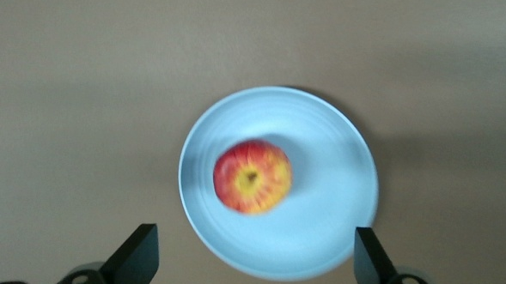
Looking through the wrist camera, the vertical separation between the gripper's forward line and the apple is 0.7 cm up.
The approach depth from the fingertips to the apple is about 12.5 cm.
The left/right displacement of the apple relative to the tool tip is 1.1 cm left.
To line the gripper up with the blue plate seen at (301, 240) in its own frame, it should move 3.5 cm right and 8.1 cm down.
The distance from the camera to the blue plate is 35.1 cm.
